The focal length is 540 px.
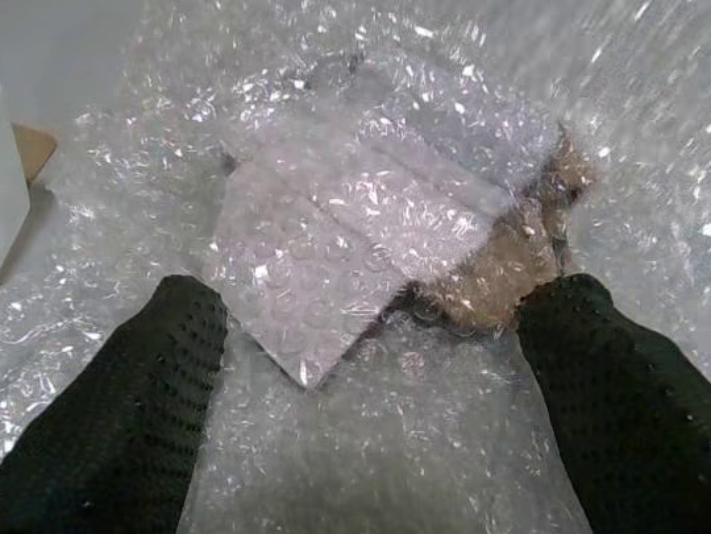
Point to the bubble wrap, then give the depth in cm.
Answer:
(366, 215), 10.4 cm

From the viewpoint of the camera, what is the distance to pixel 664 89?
0.144 metres

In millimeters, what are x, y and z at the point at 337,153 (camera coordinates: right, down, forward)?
(-4, -24, 112)

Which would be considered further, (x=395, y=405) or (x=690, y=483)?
(x=395, y=405)

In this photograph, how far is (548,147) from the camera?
113 millimetres

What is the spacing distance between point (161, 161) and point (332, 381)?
0.067 m

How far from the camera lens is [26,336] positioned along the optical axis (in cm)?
9.6

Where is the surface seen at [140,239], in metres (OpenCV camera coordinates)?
(-0.046, -0.006, 0.111)

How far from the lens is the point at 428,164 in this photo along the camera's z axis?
0.371ft

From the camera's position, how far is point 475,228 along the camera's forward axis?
10.6 centimetres

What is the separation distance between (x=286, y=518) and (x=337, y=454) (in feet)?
0.042

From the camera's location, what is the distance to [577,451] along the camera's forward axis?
83mm

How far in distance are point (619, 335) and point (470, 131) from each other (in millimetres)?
57

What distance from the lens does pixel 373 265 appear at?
3.94 inches

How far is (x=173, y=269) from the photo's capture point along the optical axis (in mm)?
108

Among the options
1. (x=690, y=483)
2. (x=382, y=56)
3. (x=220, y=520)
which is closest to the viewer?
(x=690, y=483)

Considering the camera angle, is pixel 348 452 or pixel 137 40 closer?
pixel 348 452
